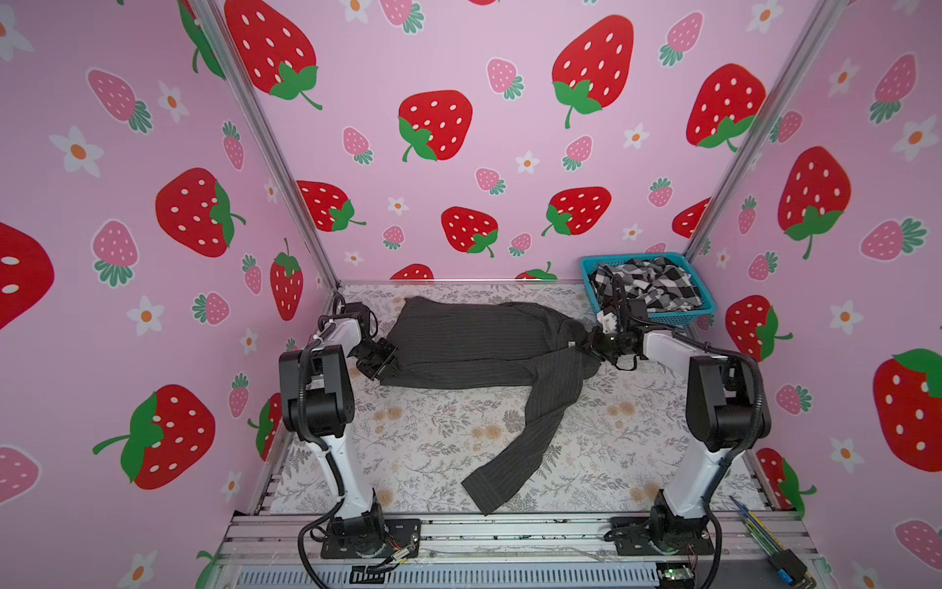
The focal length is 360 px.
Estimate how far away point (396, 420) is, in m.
0.92
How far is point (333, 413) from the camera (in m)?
0.55
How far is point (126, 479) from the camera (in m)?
0.56
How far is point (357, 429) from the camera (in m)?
0.91
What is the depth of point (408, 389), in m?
0.98
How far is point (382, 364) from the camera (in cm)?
89.2
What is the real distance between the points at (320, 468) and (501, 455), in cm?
42.5
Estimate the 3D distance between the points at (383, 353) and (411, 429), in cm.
20.7
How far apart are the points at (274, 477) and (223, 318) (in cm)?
39.7
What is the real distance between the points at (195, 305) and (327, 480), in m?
0.42
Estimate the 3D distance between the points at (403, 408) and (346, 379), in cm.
37.8
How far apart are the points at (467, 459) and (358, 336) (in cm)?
39.3
